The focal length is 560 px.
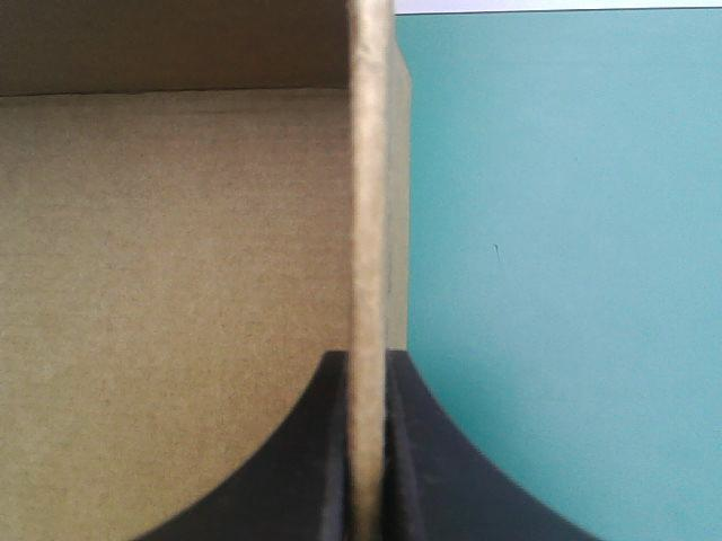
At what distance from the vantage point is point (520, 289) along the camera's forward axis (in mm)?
386

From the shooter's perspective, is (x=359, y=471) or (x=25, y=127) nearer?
(x=359, y=471)

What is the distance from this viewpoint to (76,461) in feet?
0.614

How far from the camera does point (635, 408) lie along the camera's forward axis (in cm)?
34.0

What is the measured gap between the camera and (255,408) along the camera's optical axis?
18.2 cm

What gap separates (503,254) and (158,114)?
0.282m

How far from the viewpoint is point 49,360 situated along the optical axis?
18.6 centimetres

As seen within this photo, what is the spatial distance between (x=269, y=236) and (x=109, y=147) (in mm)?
59

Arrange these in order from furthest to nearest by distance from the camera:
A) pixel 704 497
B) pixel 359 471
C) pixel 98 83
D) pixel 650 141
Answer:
pixel 650 141, pixel 704 497, pixel 98 83, pixel 359 471

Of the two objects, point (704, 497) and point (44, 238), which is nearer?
point (44, 238)

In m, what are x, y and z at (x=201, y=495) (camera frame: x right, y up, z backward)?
(-0.053, -0.084, -0.188)

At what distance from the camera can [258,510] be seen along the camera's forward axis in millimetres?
64

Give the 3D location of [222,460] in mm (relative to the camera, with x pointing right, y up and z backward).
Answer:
(-45, -72, -185)

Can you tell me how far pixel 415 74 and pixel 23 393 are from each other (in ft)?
1.274

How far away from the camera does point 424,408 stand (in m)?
0.093

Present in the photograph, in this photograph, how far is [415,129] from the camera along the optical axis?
462 mm

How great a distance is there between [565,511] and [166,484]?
0.807 ft

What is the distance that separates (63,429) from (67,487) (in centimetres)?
2.0

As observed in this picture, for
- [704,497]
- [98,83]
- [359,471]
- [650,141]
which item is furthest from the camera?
[650,141]

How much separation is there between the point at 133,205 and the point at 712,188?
0.366 m

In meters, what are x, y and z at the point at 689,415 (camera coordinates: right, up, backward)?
(0.194, -0.101, -0.331)

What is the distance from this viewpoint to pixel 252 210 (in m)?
0.176
